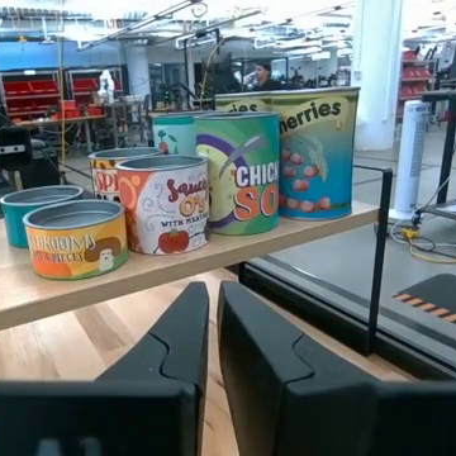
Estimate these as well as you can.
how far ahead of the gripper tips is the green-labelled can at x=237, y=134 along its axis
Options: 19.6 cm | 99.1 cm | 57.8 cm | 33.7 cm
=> 19.6 cm
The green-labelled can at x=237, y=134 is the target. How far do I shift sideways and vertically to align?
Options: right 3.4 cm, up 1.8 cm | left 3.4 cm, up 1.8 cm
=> right 3.4 cm, up 1.8 cm
